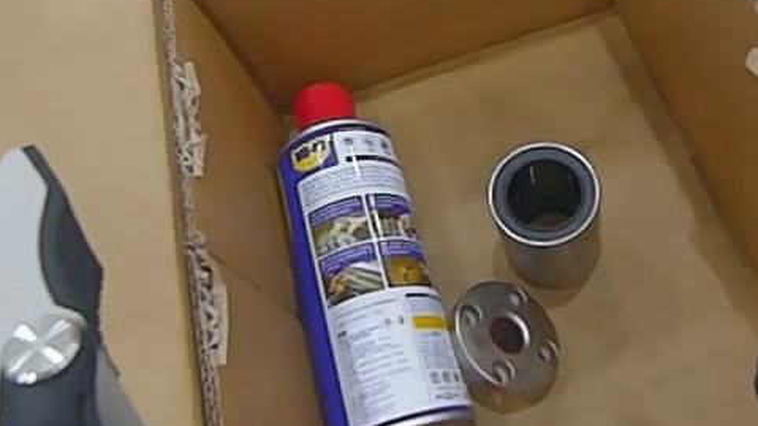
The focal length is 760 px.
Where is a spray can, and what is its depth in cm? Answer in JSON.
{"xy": [385, 358], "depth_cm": 32.7}
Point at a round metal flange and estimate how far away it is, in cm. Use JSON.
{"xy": [504, 334], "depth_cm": 36.1}
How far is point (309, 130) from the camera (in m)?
0.391
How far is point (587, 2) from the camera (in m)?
0.461
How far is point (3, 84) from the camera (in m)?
0.312
